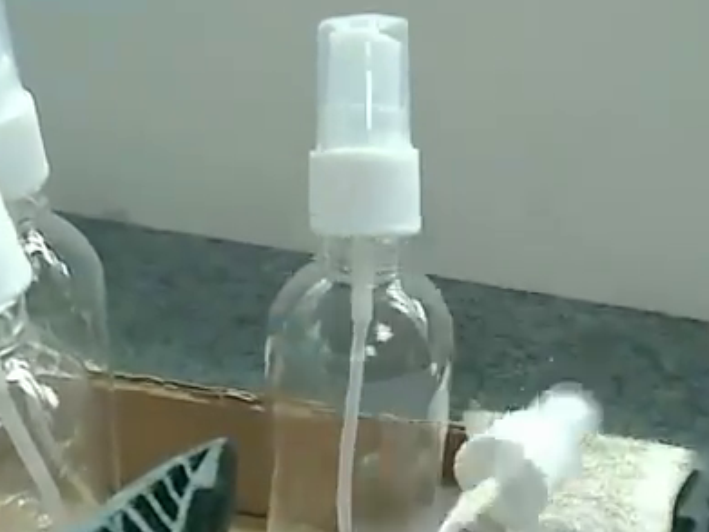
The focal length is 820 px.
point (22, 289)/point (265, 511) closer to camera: point (22, 289)
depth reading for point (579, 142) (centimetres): 35
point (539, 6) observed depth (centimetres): 33
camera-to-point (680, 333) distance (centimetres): 36
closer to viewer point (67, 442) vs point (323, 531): point (67, 442)
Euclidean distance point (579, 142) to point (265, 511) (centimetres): 21
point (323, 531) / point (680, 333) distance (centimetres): 24
